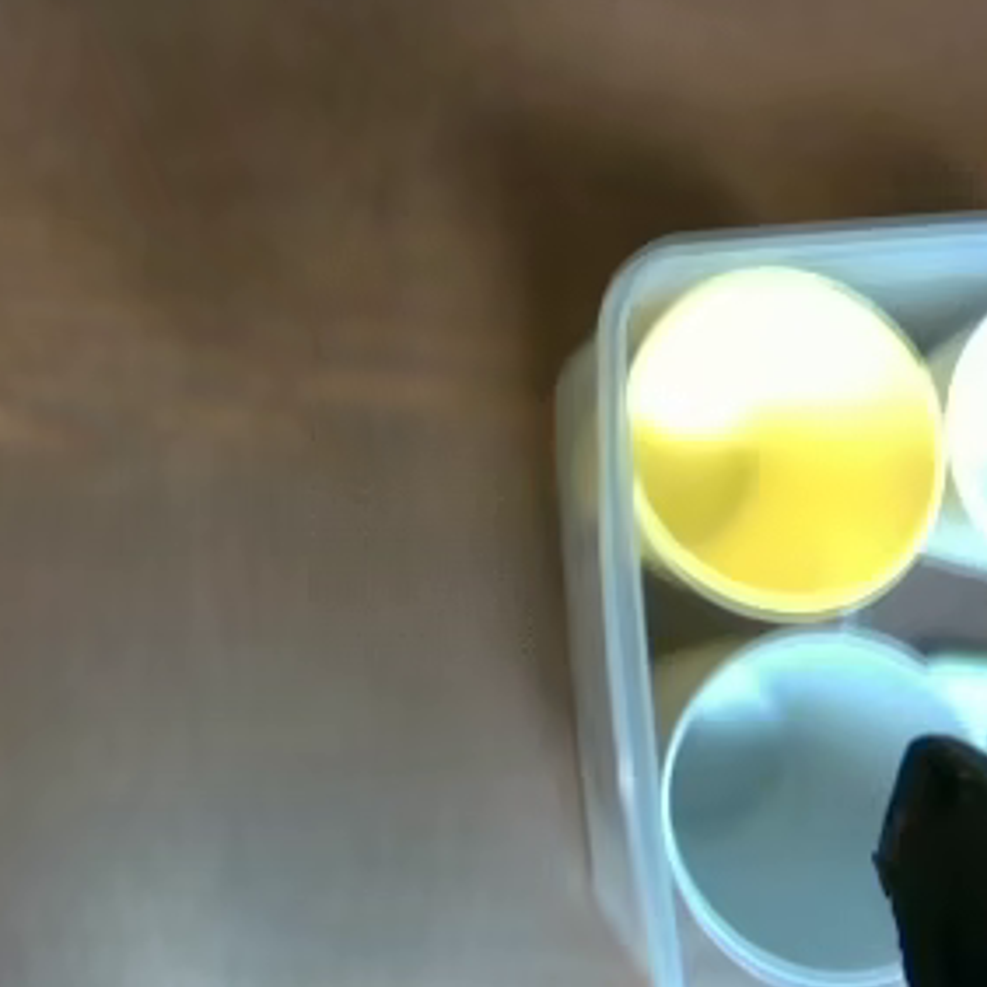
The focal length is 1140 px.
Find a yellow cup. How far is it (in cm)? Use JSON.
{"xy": [782, 404], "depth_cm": 29.2}
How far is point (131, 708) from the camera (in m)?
0.333
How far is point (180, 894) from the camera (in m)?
0.328
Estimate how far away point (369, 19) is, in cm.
36.2
